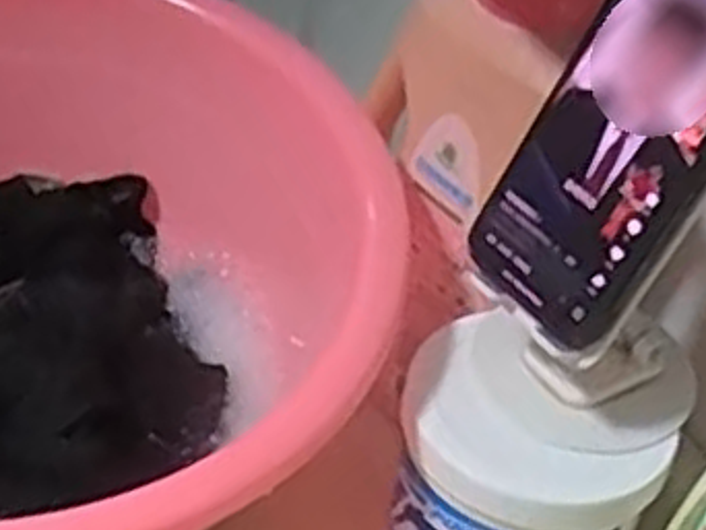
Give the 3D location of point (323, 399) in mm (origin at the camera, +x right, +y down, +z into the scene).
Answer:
(-12, 51, 468)

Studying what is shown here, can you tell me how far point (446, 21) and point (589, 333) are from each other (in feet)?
0.576

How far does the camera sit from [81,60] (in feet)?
2.178

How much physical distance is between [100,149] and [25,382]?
0.188 meters

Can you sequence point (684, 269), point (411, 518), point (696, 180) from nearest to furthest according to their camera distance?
point (696, 180)
point (411, 518)
point (684, 269)

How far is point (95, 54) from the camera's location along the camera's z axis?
0.661 meters

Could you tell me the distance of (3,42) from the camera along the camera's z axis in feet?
2.144

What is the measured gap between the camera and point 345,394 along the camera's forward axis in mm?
473

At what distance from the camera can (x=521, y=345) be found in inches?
21.96

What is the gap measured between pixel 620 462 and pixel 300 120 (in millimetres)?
242

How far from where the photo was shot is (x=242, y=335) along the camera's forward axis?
0.643 metres

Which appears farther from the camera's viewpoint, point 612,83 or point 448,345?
point 448,345

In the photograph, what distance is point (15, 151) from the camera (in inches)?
27.11

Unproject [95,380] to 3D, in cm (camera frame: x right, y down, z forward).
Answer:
(-12.1, 5.4, 56.4)

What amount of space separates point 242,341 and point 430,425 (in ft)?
0.516

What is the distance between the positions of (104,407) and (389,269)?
151 mm

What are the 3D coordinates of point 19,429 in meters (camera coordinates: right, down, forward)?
(-0.148, 0.073, 0.529)

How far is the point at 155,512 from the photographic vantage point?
0.426 m

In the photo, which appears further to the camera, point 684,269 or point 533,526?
point 684,269

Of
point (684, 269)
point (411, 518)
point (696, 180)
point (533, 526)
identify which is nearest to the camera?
point (696, 180)

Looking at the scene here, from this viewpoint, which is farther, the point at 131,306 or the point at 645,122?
the point at 131,306

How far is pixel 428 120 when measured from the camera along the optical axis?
0.589 meters

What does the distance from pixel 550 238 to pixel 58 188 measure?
329mm
